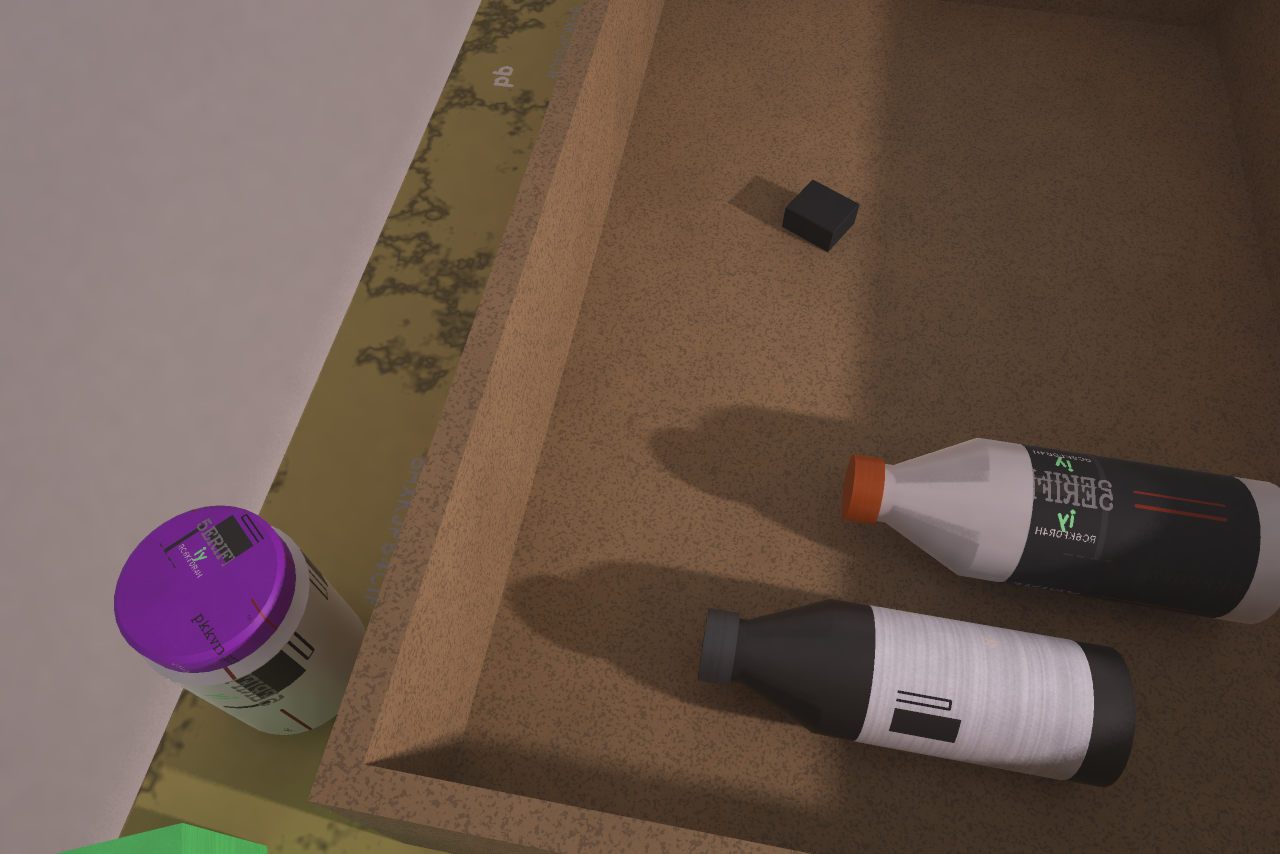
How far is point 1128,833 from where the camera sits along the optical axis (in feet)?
1.176

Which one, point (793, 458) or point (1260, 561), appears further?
point (793, 458)

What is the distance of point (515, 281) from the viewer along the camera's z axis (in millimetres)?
353

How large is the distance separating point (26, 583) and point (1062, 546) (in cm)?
121.4

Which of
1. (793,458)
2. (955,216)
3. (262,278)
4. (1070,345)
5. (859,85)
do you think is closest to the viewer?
(793,458)

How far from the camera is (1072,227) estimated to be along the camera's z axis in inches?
20.54

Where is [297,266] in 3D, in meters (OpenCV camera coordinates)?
(-0.528, -0.247, 1.376)

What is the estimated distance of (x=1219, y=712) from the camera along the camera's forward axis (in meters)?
0.382

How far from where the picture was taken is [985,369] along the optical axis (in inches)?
18.57

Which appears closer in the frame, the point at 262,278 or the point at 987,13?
the point at 987,13

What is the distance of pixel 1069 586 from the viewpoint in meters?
0.377

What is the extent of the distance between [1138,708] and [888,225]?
285 mm

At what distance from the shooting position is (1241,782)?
0.368 metres

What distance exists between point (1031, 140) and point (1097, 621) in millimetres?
311

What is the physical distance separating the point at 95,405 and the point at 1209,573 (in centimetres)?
133.6

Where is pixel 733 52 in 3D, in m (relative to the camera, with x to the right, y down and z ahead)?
(0.063, -0.253, 0.602)

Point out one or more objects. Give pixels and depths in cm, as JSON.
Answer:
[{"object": "jar", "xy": [239, 619], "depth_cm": 29.7}, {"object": "block", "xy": [820, 215], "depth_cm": 50.5}]

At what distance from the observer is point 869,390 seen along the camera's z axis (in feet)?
1.527
